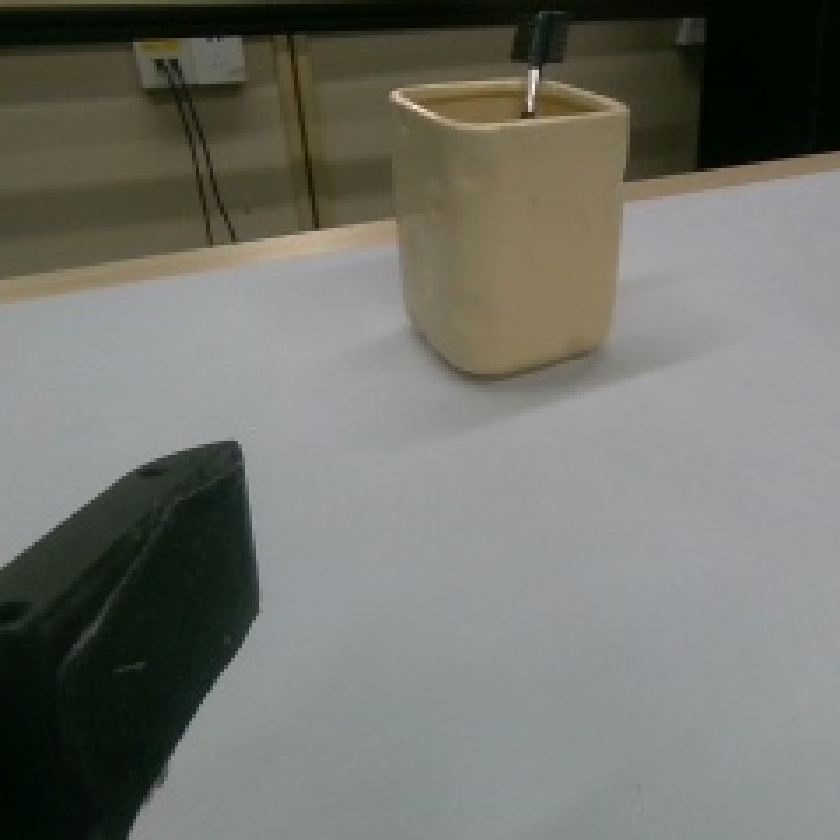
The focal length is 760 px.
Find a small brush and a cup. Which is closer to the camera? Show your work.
Small brush: at (540, 40), depth ≈ 33.9 cm
Cup: at (505, 176), depth ≈ 27.9 cm
Compare the depths: 27.9 < 33.9
Closer to the camera: cup
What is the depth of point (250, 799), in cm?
17.6
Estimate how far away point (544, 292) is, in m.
0.32
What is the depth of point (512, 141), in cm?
27.4
